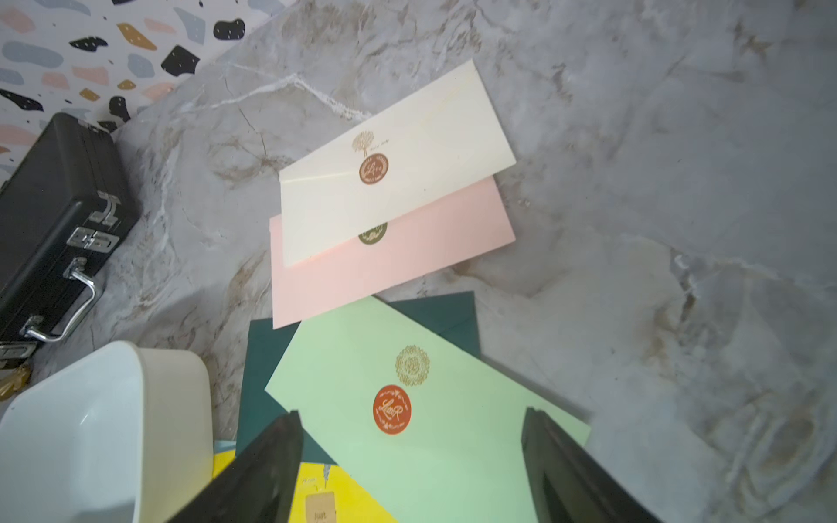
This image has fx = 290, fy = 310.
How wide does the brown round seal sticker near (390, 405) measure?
2.9 cm
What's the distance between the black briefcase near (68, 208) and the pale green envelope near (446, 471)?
48.8 cm
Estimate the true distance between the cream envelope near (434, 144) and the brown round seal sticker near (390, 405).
19.9 cm
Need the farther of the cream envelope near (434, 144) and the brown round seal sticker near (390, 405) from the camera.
the cream envelope
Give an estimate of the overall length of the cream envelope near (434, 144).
21.7 cm
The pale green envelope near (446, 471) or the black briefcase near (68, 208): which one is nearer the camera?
the pale green envelope
